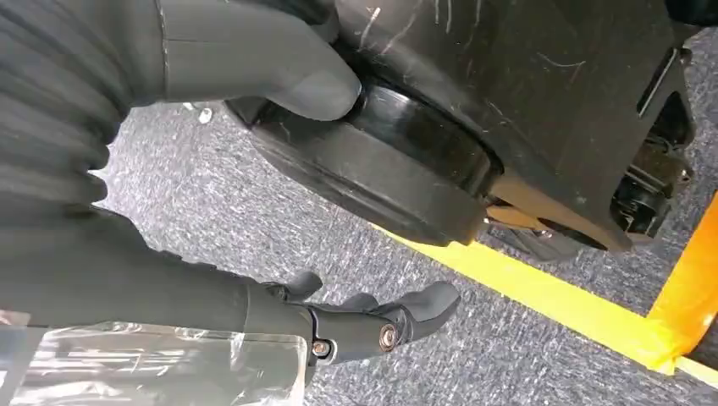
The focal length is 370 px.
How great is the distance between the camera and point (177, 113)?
106.5cm

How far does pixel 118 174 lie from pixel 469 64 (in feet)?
4.277

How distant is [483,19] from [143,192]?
45.96 inches

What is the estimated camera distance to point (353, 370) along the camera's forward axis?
24.75 inches

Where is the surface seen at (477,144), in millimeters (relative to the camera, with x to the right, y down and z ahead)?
(40, -21, 125)

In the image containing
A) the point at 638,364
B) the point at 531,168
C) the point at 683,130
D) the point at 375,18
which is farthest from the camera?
the point at 638,364

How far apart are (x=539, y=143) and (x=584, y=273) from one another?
459mm

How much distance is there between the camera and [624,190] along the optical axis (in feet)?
0.642

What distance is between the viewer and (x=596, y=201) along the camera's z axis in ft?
0.526

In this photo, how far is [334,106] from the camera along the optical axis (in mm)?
101

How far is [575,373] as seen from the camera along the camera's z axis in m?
0.481

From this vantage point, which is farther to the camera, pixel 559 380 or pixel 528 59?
pixel 559 380

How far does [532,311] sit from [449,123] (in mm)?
488

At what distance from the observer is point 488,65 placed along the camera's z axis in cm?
11.1

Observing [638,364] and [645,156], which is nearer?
[645,156]

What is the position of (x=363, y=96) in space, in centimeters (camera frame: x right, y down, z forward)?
(0.1, -3.5, 11.5)

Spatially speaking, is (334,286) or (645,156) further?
(334,286)

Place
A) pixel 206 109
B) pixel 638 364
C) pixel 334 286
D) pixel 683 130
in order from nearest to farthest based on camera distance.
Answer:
pixel 683 130 → pixel 638 364 → pixel 334 286 → pixel 206 109

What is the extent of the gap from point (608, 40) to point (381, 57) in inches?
3.59

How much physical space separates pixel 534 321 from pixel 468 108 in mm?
494

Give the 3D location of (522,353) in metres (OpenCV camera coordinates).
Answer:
(0.230, 0.210, 0.514)

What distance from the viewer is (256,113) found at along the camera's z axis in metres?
0.124

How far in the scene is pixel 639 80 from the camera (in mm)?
150
